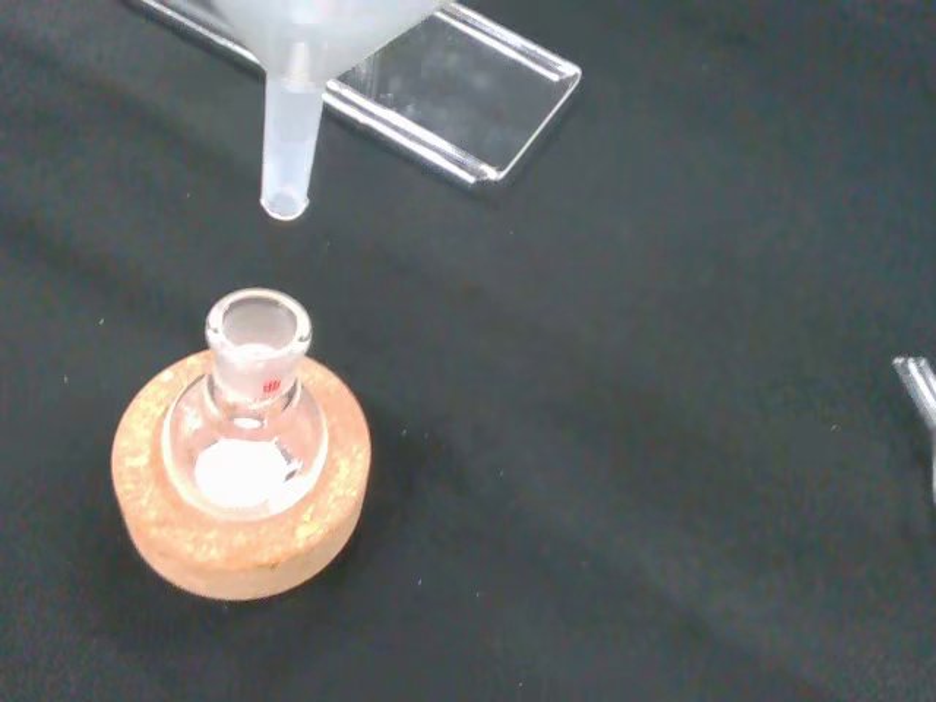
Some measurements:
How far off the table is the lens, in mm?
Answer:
295 millimeters.
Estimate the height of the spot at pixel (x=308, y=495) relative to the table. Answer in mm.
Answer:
30 millimeters.
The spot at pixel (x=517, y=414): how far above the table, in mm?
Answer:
0 millimeters.
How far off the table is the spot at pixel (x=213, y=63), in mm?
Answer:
0 millimeters.
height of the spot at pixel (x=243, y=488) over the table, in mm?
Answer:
35 millimeters.
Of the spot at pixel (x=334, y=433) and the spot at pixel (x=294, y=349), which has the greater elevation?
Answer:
The spot at pixel (x=294, y=349).
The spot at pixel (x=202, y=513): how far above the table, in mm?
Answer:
30 millimeters.
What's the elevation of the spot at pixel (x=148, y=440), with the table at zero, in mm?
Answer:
31 millimeters.
